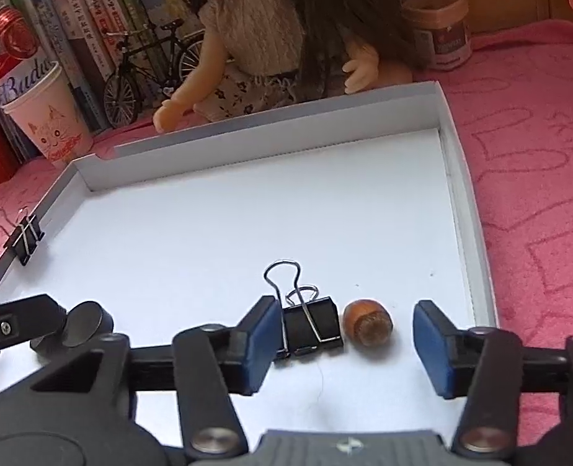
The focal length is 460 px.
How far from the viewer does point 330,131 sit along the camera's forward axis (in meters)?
0.309

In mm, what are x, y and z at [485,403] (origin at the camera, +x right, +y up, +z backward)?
(31, -28, -65)

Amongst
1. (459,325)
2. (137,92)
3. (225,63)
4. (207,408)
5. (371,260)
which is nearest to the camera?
(207,408)

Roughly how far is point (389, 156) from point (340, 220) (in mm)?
61

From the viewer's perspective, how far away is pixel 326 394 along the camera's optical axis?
0.185m

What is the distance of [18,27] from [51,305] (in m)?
0.315

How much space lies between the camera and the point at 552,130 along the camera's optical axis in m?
0.257

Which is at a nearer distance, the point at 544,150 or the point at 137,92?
the point at 544,150

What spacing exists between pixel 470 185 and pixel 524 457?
162 mm

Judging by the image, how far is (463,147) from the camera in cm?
27.6

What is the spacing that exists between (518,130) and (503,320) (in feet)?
0.492

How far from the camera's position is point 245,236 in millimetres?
276

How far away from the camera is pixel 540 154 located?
0.246 metres

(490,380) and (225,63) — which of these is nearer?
(490,380)

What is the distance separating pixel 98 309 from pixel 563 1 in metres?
0.451

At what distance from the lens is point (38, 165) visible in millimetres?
508

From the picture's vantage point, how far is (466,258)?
0.205m

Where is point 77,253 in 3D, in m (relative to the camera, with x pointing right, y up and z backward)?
(-0.157, -0.017, -0.322)

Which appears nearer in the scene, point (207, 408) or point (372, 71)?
point (207, 408)

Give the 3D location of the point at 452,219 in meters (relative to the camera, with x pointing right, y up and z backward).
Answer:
(0.086, 0.007, -0.231)

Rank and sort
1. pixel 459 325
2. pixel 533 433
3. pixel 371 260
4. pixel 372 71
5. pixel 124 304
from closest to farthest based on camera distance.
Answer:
1. pixel 533 433
2. pixel 459 325
3. pixel 371 260
4. pixel 124 304
5. pixel 372 71

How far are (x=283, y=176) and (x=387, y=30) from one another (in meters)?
0.134

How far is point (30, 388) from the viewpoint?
0.070m
